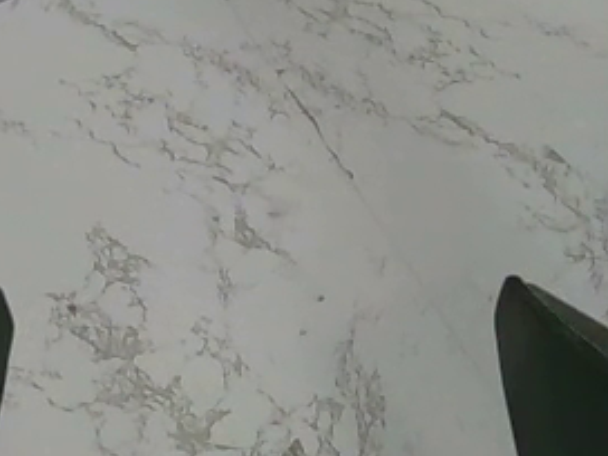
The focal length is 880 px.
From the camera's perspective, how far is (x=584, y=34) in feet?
1.875

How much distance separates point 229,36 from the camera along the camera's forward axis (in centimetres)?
59.8

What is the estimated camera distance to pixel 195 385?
48.0 centimetres

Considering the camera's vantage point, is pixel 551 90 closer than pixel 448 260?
No

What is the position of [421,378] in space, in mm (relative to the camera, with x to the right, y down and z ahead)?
(62, 80, 470)

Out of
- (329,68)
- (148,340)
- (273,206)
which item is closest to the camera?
(148,340)

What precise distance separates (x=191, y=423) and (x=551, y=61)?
31.7cm

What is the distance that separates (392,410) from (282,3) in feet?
0.975

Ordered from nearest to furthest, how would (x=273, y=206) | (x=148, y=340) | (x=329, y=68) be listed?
(x=148, y=340), (x=273, y=206), (x=329, y=68)

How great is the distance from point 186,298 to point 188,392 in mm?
56

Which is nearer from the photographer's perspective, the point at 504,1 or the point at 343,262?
the point at 343,262

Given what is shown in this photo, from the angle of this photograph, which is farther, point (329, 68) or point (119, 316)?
point (329, 68)

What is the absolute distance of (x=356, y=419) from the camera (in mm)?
463

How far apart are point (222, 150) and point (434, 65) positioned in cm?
14.9

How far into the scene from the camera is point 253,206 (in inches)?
20.93

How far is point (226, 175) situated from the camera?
21.44 inches

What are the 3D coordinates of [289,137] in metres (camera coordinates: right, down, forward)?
(-0.010, -0.057, 0.553)

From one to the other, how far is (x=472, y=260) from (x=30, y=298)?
25.9 cm

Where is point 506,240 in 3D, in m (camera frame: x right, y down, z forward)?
(0.114, 0.007, 0.505)

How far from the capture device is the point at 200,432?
0.467m

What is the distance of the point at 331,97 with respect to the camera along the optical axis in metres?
0.566

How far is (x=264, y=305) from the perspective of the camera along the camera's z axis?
500 mm

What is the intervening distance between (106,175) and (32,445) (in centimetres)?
17.3
